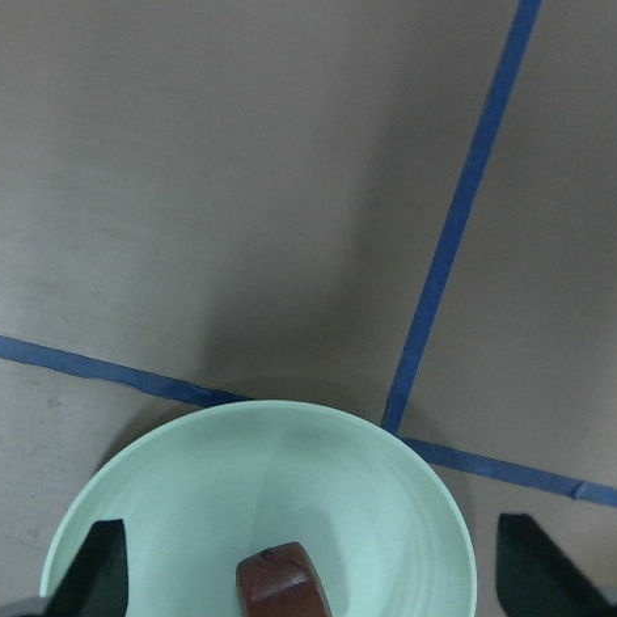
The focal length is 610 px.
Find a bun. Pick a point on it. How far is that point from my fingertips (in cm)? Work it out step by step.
Where the fingertips would meet: at (307, 534), depth ≈ 16.0 cm
Bun: at (283, 594), depth ≈ 25.3 cm
Ahead = object depth − fingertip depth = 25.3 − 16.0 = 9.3 cm
Right of the fingertips ≈ -0.3 cm
Down from the fingertips ≈ 5.8 cm
Straight-line distance = √(ahead² + right² + down²) = √(9.3² + (-0.3)² + 5.8²) = 11.0 cm
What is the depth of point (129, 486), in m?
0.272
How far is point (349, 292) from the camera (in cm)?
28.3
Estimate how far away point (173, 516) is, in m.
0.285
